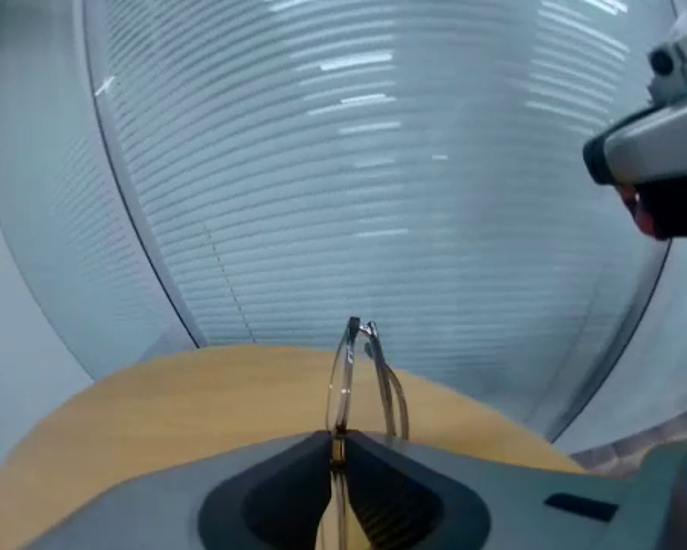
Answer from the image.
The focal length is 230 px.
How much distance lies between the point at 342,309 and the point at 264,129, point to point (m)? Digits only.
0.317
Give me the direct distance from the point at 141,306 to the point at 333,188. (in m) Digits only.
0.540
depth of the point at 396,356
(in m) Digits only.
0.444
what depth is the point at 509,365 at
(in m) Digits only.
0.415
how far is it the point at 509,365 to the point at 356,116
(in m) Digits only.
0.542
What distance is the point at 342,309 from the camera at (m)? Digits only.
0.417
